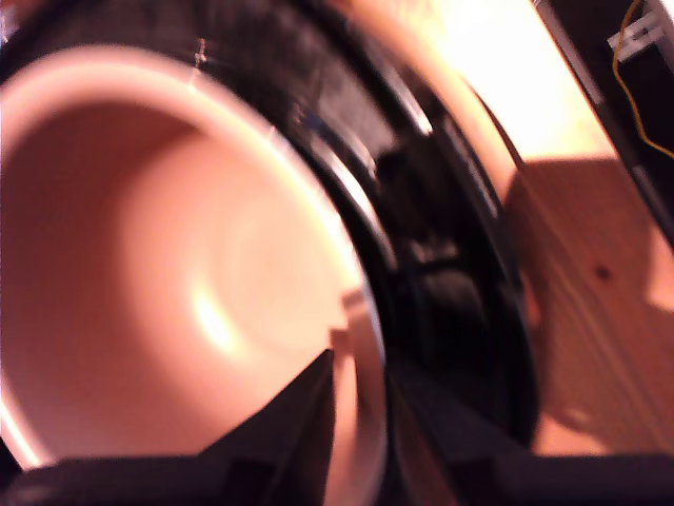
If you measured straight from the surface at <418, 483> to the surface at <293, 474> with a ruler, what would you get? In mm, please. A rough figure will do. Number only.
28
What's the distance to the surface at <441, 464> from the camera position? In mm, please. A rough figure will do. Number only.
78
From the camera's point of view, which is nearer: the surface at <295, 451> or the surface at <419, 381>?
surface at <295, 451>
